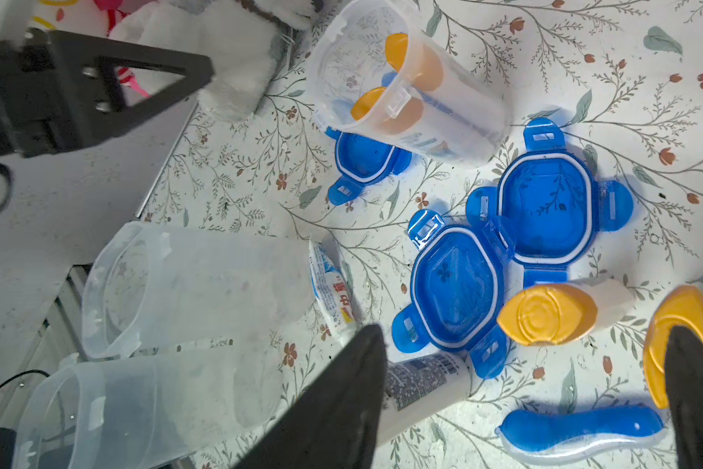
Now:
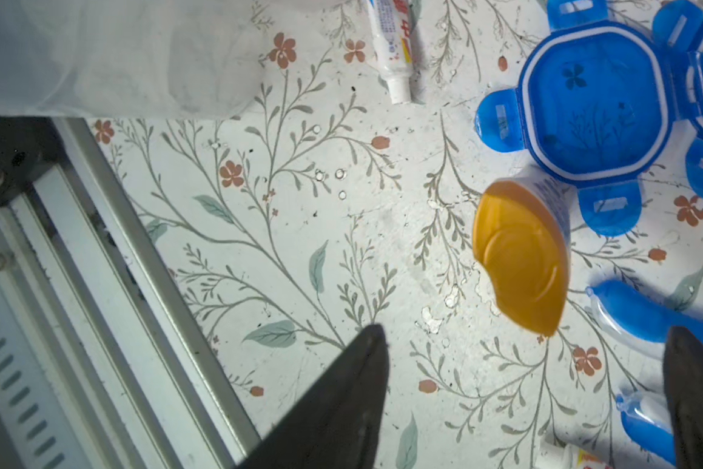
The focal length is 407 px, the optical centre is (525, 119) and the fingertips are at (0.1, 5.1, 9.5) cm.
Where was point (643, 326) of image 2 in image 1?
[538, 440]
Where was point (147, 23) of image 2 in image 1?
[220, 380]
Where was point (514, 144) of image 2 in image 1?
[423, 342]
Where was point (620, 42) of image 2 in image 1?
[456, 235]
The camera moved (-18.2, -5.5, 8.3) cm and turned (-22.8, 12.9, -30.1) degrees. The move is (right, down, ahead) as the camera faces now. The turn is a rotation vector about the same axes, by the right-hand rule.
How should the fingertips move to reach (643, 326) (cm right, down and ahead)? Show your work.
In image 1: (538, 440)
Lens distortion: small
Corrected for the turn = (538, 440) rotated by (22.8, -12.9, 30.1) degrees = (350, 195)
Shift in x = 350 - 643 = -293 px
Pixels from centre = 350 - 525 = -175 px
Depth = (focal length * move right - pixels from centre * move ahead) / shift = (407 * (-18.2) - (-175) * 8.3) / (-293) = (-7407.4 - (-1452.5)) / (-293) = -5954.9 / (-293) = 20.3 cm
Right of the camera ≈ 5.9 cm
Down from the camera ≈ 9.6 cm
From the fingertips = (right, down, depth) - fingertips = (5.9, 9.6, 20.3) - (0.1, 5.1, 9.5) = (5.8, 4.5, 10.8) cm
Would the fingertips close on that exact spot? no
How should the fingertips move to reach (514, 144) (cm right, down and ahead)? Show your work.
In image 1: (423, 342)
Lens distortion: small
Corrected for the turn = (423, 342) rotated by (22.8, -12.9, 30.1) degrees = (276, 78)
Shift in x = 276 - 514 = -238 px
Pixels from centre = 276 - 525 = -249 px
Depth = (focal length * move right - pixels from centre * move ahead) / shift = (407 * (-18.2) - (-249) * 8.3) / (-238) = (-7407.4 - (-2066.7)) / (-238) = -5340.7 / (-238) = 22.4 cm
Right of the camera ≈ -0.6 cm
Down from the camera ≈ 1.2 cm
From the fingertips = (right, down, depth) - fingertips = (-0.6, 1.2, 22.4) - (0.1, 5.1, 9.5) = (-0.7, -3.9, 12.9) cm
Would the fingertips close on that exact spot? no
